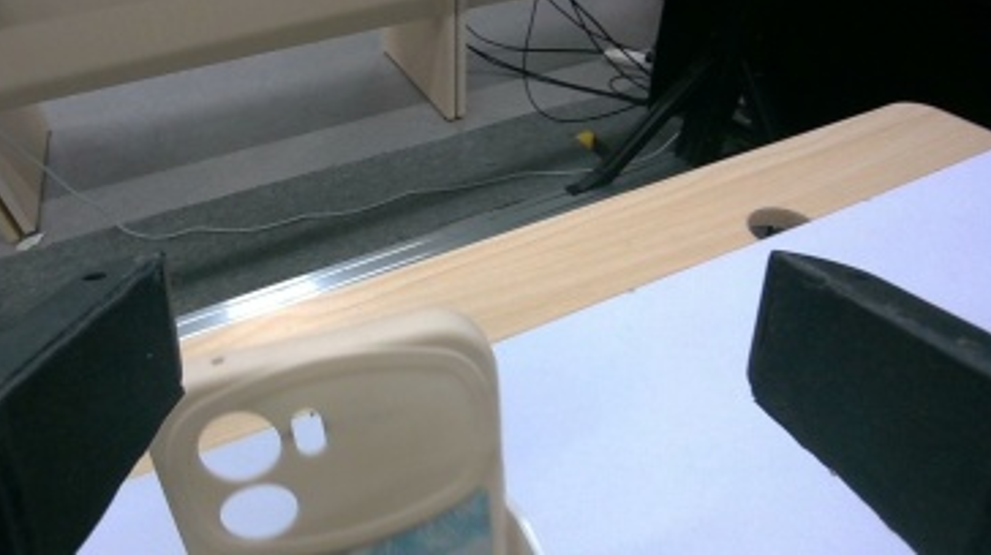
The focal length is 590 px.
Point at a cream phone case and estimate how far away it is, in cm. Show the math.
Position in the image: (344, 439)
Endpoints: (163, 490), (500, 428)
Apparent size = sqrt((500 - 163)^2 + (490 - 428)^2) = 343 px
True size: about 8.2 cm
Distance = focal length * true size / apparent size = 590 * 8.2 / 343 = 14.1 cm
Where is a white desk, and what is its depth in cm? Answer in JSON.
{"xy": [711, 444], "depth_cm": 28.7}
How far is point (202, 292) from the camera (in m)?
1.344
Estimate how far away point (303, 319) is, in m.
0.386
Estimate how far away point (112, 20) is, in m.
1.336
